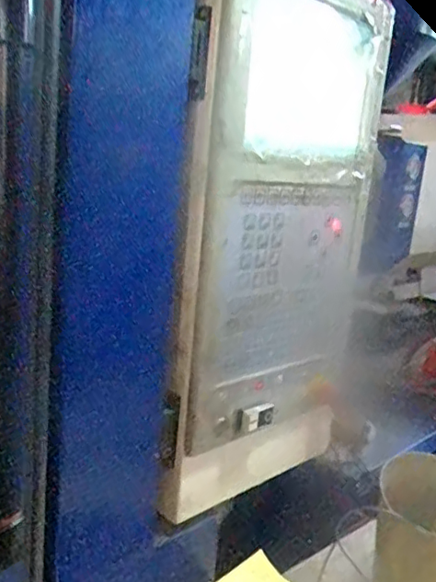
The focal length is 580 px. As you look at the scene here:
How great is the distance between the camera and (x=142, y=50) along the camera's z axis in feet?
2.12

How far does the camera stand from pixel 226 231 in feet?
2.31

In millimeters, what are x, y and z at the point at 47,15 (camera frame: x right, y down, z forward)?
(-167, -270, 553)

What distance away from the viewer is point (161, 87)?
2.306 ft

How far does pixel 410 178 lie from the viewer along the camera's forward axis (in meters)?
2.12

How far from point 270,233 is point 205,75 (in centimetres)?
21.9

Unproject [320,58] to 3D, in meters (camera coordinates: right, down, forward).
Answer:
(0.145, -0.330, 0.815)

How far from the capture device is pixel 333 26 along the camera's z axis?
80.9 cm

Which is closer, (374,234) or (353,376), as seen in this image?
(353,376)

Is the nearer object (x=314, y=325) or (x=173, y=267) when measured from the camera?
(x=173, y=267)

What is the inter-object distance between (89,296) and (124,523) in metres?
0.30

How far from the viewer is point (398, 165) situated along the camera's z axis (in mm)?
2075

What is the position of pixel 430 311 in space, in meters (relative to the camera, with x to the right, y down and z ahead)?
(0.944, 0.089, 2.597)

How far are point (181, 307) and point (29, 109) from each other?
29.9 cm

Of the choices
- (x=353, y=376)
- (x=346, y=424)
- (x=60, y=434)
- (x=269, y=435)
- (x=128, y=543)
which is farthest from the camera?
(x=353, y=376)

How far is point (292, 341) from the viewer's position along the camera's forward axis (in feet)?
2.81

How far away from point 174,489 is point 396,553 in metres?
0.32

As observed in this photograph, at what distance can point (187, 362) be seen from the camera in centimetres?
73.0

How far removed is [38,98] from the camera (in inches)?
21.60

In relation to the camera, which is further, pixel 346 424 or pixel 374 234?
pixel 374 234

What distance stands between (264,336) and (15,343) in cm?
37.3

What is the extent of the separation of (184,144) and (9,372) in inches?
14.14

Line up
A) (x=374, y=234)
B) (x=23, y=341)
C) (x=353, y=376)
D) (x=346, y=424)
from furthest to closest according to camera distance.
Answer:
(x=374, y=234) → (x=353, y=376) → (x=346, y=424) → (x=23, y=341)
